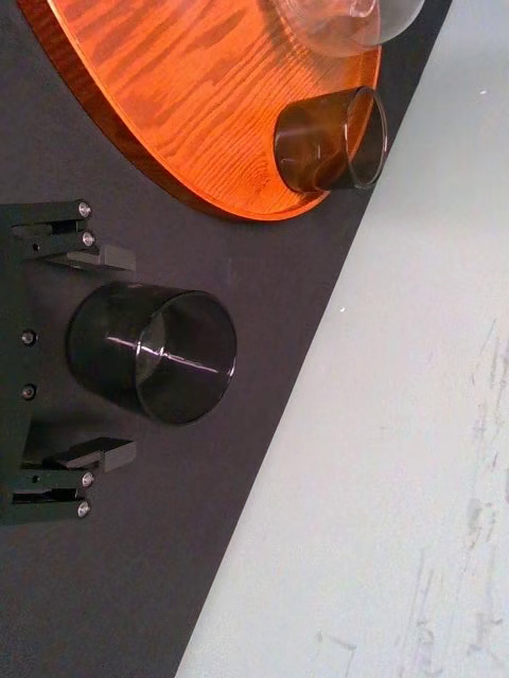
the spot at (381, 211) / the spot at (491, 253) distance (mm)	127
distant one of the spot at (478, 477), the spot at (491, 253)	spot at (491, 253)
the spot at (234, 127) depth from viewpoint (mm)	271
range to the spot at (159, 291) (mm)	198
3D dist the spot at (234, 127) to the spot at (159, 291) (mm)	141
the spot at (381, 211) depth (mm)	452
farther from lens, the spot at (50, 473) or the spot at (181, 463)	spot at (181, 463)
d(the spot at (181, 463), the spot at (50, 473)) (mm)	152
